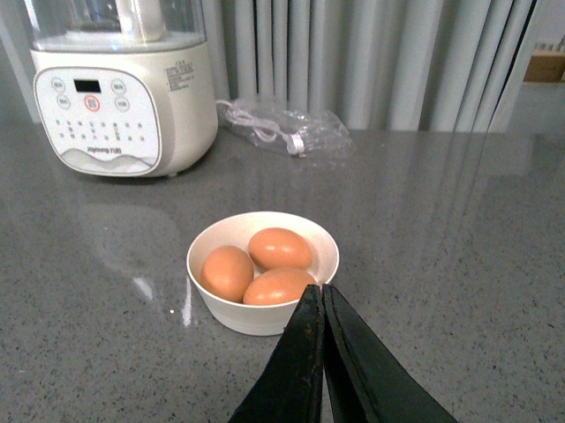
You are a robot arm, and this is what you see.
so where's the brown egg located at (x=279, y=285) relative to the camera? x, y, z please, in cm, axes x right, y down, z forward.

-0.3, 4.9, 24.8

